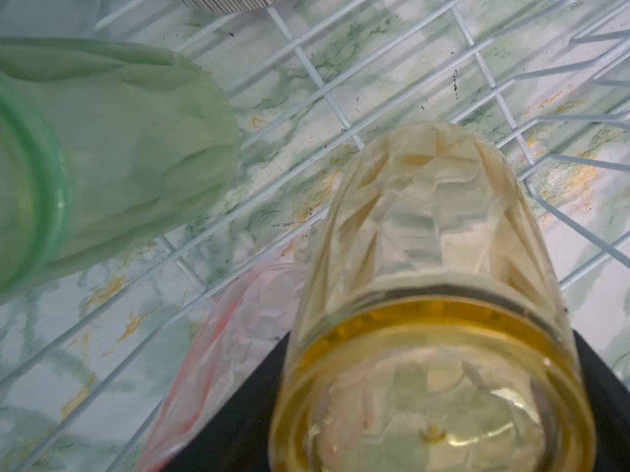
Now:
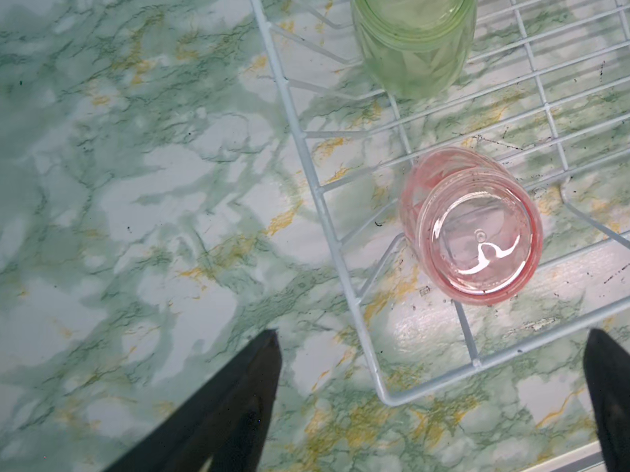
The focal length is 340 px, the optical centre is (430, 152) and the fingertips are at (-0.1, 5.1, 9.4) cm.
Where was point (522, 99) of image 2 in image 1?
[357, 153]
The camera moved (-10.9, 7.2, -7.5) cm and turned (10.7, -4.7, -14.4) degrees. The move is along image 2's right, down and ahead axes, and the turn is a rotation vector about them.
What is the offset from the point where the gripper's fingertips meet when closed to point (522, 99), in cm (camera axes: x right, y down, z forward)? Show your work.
Same point in image 1: (357, 153)
Lens distortion: small
Without the rotation = (357, 153) rotated by (-10.7, 4.7, 14.4) degrees = (379, 201)
Disparity in x = 379 − 522 = -143 px
Pixels from centre = 379 − 430 = -51 px
Depth = (focal length × move right − pixels from centre × move ahead) ÷ disparity = (340 × (-10.9) − (-51) × (-7.5)) ÷ (-143) = (-3706 − 382.5) ÷ (-143) = -4088.5 ÷ (-143) = 28.6 cm
Right of the camera ≈ 7.7 cm
Down from the camera ≈ -4.1 cm
Offset = (right, down, depth) − fingertips = (7.7, -4.1, 28.6) − (-0.1, 5.1, 9.4) = (7.8, -9.2, 19.2) cm
Is that point where the fingertips would close? no
